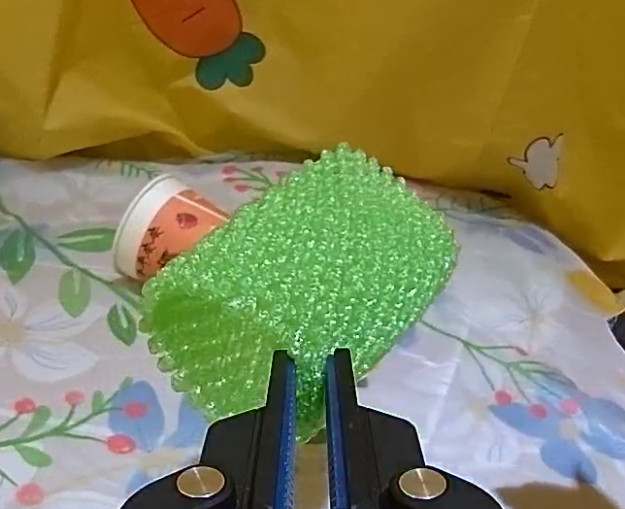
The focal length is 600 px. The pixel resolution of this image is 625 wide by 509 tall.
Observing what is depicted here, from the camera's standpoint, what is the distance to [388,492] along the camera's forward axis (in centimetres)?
7.5

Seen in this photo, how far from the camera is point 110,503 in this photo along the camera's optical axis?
0.760ft

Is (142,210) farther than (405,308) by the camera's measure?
Yes

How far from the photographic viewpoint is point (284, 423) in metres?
0.095

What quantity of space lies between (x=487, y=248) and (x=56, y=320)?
343 millimetres

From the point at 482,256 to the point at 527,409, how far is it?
0.160 m

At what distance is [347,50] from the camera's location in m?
0.476

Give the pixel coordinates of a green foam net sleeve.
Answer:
[310,277]

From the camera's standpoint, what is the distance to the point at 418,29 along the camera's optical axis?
44.5cm

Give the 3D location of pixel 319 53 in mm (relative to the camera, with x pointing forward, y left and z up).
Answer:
(489, -6, 172)

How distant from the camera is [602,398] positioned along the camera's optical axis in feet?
1.198

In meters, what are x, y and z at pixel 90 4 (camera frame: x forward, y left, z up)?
(0.422, 0.179, 0.199)

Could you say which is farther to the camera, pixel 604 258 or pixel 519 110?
pixel 604 258

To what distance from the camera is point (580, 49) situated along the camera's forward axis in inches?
19.62

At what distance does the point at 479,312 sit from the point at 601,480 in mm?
157

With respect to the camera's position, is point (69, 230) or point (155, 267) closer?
point (155, 267)

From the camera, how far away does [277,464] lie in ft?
0.274

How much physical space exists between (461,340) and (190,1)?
356 millimetres
